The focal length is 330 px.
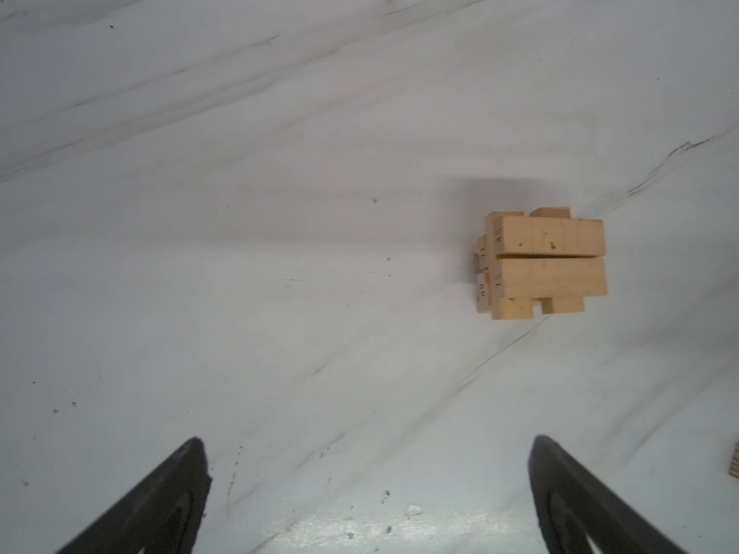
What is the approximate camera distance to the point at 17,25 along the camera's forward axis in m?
0.297

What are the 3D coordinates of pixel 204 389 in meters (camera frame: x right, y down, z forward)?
(-0.133, 0.085, 0.267)

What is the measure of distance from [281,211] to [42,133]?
216mm

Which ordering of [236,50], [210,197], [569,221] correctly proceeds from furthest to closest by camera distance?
[236,50] > [210,197] > [569,221]

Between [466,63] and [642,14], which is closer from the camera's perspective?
[466,63]

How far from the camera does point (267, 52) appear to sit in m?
0.314

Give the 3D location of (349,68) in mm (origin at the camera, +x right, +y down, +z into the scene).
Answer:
(-20, -190, 318)

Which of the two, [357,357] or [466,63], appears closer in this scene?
[357,357]

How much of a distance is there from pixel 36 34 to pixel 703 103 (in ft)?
2.176

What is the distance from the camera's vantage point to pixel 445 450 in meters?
0.276

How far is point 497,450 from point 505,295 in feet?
0.451

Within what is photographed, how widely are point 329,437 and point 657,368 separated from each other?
299mm

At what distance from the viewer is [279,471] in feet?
0.865

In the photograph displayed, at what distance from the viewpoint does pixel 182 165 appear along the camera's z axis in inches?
11.48

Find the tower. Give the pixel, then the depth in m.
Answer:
[548,264], 0.228 m

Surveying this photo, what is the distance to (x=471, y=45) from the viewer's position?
0.334 metres

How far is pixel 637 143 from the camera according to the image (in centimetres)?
33.3

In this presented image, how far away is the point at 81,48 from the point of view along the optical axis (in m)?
0.299
